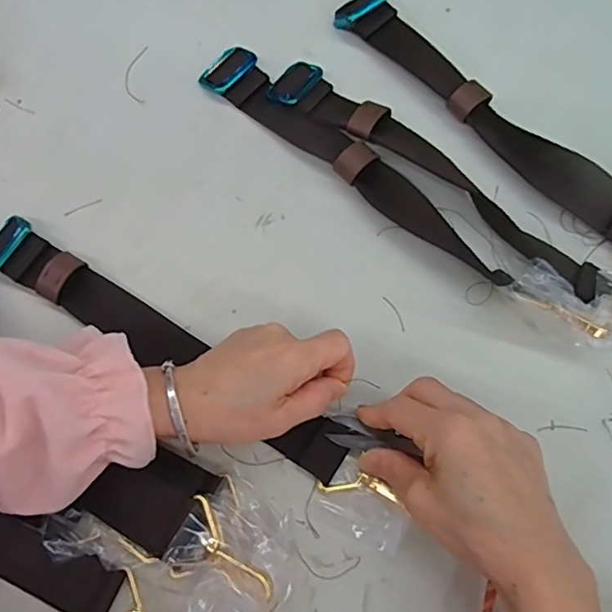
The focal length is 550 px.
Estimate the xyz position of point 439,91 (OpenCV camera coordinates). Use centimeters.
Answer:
(10.0, -16.1, 42.7)

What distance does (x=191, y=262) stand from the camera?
0.382 meters

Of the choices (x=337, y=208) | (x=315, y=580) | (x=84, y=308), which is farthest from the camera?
(x=337, y=208)

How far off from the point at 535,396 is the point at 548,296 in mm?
64

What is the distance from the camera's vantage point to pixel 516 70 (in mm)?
441

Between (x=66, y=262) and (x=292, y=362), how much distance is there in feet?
0.583

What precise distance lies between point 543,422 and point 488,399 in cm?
3.8

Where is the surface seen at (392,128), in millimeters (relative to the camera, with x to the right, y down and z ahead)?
(62, -129, 410)

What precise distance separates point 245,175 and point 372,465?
0.224m

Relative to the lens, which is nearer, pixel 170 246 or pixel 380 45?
pixel 170 246

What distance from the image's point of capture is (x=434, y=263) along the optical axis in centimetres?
38.6

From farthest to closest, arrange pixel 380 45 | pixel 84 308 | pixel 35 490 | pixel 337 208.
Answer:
pixel 380 45 > pixel 337 208 > pixel 84 308 > pixel 35 490

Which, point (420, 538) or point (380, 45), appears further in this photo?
point (380, 45)

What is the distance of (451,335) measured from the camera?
36.7cm

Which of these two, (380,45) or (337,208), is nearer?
(337,208)

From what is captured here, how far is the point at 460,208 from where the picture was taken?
39.4cm

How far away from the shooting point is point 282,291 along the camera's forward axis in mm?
378

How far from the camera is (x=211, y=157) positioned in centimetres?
40.9

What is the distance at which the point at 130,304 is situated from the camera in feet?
1.203

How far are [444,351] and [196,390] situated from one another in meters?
0.169

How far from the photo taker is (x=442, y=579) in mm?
320

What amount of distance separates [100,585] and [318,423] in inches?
6.21

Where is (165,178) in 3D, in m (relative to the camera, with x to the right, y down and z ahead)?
(-0.105, -0.095, 0.405)
